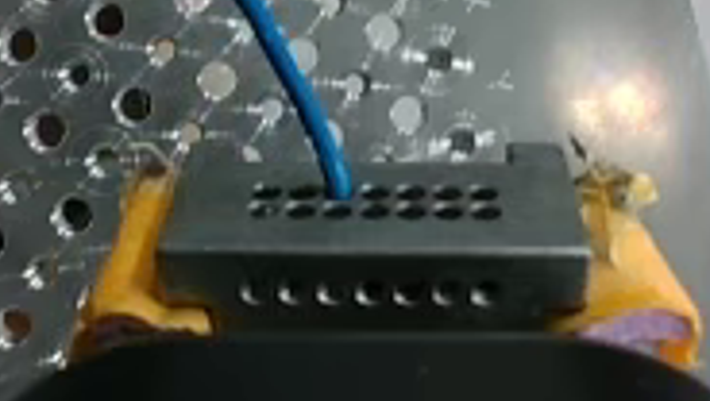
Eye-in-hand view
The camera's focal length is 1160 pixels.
The actual distance between the point at <71, 256> and the point at <156, 55> is close to 5.3 cm.
The depth of the point at <198, 133> is 28.3 cm.
Going straight from the point at <198, 133> to the point at <291, 117> covers 2.3 cm.
Along the camera's viewing axis, the point at <156, 55> is 28.2 cm out.
